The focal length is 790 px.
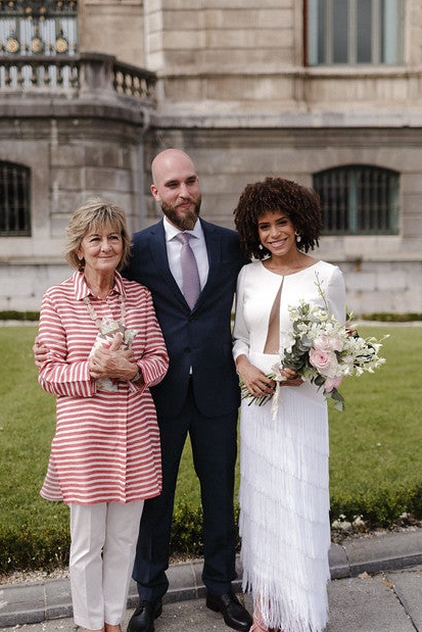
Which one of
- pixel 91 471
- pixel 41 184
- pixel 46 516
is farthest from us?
pixel 41 184

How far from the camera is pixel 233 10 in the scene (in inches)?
756

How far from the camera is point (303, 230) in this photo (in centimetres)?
438

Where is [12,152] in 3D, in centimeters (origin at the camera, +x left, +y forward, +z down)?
(454, 1805, -375)

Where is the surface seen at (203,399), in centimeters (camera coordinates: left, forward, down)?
(4, 449, 48)

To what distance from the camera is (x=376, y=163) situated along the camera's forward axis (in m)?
19.7

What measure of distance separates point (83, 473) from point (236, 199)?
16.0 metres

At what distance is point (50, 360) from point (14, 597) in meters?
1.64

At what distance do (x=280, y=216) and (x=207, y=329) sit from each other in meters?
0.75

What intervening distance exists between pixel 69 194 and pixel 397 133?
8.19m

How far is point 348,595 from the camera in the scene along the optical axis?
483cm

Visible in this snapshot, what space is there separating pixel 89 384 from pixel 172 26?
17076 mm

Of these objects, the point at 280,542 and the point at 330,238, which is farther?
the point at 330,238

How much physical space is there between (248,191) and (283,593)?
2.21 meters

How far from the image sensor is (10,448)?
727 centimetres

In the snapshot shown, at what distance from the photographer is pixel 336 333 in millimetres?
3948

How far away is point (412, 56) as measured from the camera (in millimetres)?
19685

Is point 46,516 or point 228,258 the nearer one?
point 228,258

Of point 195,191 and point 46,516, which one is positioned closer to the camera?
point 195,191

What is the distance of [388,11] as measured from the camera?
20.2 m

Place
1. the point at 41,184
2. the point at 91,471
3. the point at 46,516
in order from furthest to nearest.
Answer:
1. the point at 41,184
2. the point at 46,516
3. the point at 91,471

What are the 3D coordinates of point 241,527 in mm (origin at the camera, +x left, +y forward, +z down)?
(-178, 4569, 1228)

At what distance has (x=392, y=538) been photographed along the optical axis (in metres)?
5.40
